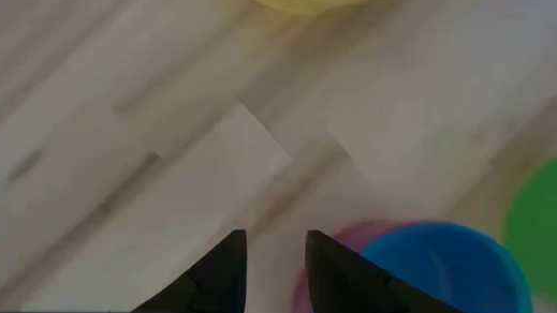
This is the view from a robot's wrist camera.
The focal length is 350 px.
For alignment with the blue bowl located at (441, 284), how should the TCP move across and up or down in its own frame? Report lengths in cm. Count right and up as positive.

[10.5, -6.9]

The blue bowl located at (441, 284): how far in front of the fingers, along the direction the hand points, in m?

0.081

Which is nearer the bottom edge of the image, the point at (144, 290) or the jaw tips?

the point at (144, 290)

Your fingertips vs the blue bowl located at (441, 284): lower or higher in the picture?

higher

